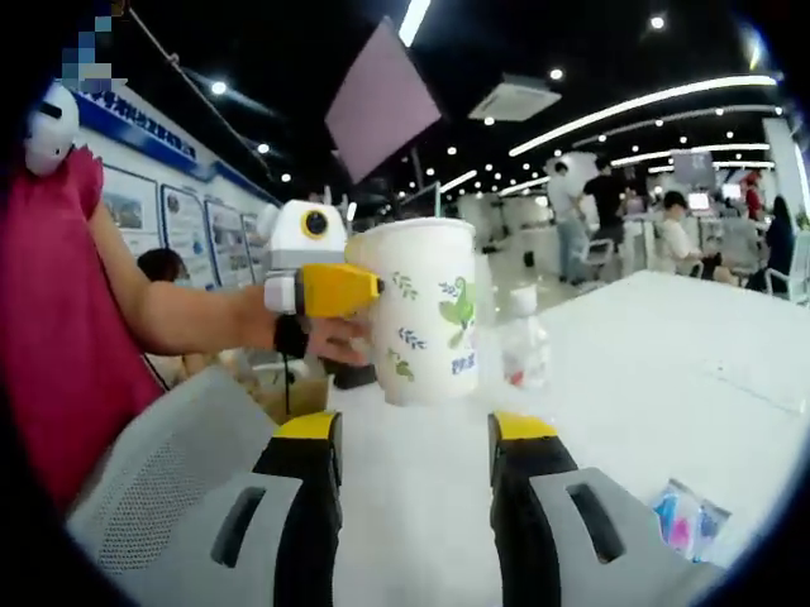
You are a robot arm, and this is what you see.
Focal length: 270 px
**Question:** Length of the paper cup, in mm?
**Answer:** 80

**Question:** Let me know whether the paper cup exceeds 110 mm in width. (yes/no)
**Answer:** No.

**Question:** closest to cam between the small plastic bottle and the paper cup?
**Answer:** paper cup

**Question:** how far apart the paper cup located at (423, 258) and the small plastic bottle located at (524, 344)
Use mm.
**Answer:** 225

